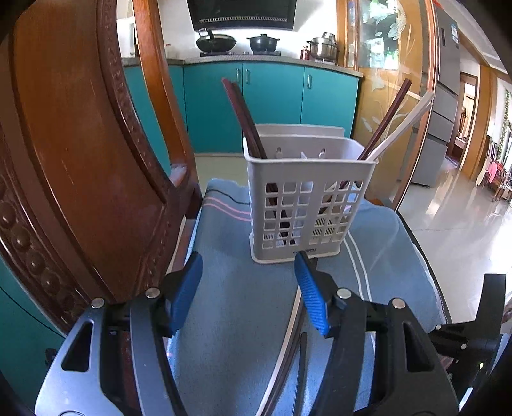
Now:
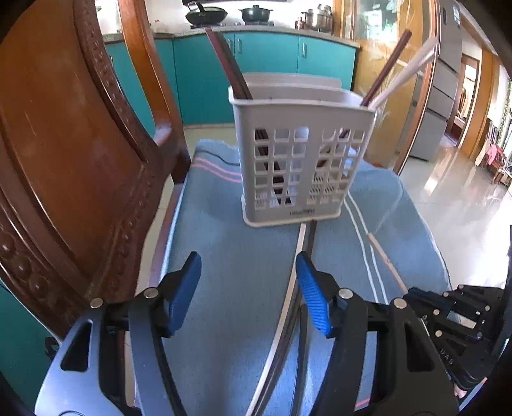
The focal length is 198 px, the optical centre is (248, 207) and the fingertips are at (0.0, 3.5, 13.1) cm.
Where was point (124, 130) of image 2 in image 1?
[146, 171]
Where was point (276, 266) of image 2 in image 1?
[280, 300]
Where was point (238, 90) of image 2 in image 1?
[252, 145]
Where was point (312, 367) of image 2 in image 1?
[310, 386]
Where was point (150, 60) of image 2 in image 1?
[169, 101]
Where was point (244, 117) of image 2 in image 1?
[257, 172]
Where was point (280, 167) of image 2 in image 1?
[286, 215]
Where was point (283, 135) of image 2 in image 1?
[290, 189]
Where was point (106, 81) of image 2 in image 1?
[130, 126]
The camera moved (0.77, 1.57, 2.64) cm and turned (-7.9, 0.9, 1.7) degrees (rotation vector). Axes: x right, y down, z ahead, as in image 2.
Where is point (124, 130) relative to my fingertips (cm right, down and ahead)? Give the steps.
Same point in image 1: (146, 171)
Lens distortion: too large to triangulate
Estimated depth ≈ 14.9 cm
Right of the camera ≈ -11.6 cm
Down from the camera ≈ -7.3 cm
From the fingertips = (right, down, depth) − fingertips = (-11.6, -7.3, 14.9) − (0.0, 3.5, 13.1) = (-11.6, -10.8, 1.8) cm
Would closing now pinch that exact spot? no
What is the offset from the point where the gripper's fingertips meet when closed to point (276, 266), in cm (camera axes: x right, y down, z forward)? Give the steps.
Same point in image 1: (280, 300)
Lens distortion: small
Without the rotation = (280, 300) rotated by (7.9, -0.9, -1.7) degrees = (277, 267)
Disparity in x = 277 − 276 = 1 px, too small to triangulate
Estimated depth ≈ 20.1 cm
Right of the camera ≈ 3.0 cm
Down from the camera ≈ 6.2 cm
From the fingertips = (right, down, depth) − fingertips = (3.0, 6.2, 20.1) − (0.0, 3.5, 13.1) = (3.0, 2.7, 7.0) cm
Would closing now pinch that exact spot? no
